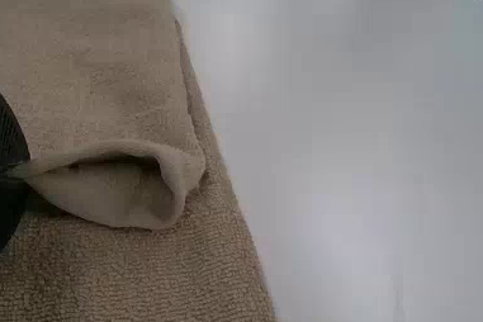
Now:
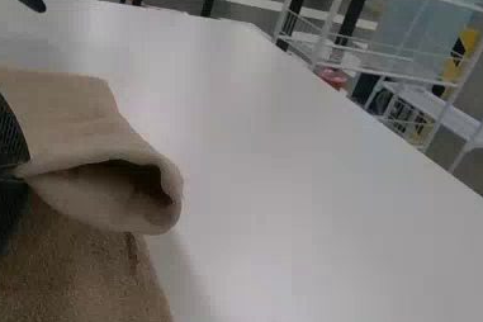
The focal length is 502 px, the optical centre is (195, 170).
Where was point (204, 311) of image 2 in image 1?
[298, 249]
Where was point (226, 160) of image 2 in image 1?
[320, 62]
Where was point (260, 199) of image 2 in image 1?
[365, 109]
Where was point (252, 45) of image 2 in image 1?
out of view
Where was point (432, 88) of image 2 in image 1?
out of view
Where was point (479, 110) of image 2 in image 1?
out of view
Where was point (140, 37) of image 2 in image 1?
out of view
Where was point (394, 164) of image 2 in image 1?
out of view
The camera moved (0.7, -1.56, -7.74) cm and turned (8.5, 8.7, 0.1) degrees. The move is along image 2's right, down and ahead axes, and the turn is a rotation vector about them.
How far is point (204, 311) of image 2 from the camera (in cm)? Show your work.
Same point in image 1: (298, 249)
Lens distortion: small
Corrected for the turn = (298, 249) rotated by (-8.5, -8.7, -0.1) degrees = (223, 325)
Parallax in x = 223 - 204 = 19 px
Pixels from centre = 223 - 195 = 28 px
Depth = (focal length × move right - pixels from centre × move ahead) / parallax = (502 × 0.7 - 28 × (-7.74)) / 19 = (351.4 - (-216.72)) / 19 = 568.12 / 19 = 29.9 cm
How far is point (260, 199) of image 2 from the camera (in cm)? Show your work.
Same point in image 1: (365, 109)
Lens distortion: small
Corrected for the turn = (365, 109) rotated by (-8.5, -8.7, -0.1) degrees = (283, 185)
Parallax in x = 283 - 260 = 23 px
Pixels from centre = 283 - 195 = 88 px
Depth = (focal length × move right - pixels from centre × move ahead) / parallax = (502 × 0.7 - 88 × (-7.74)) / 23 = (351.4 - (-681.12)) / 23 = 1032.52 / 23 = 44.9 cm
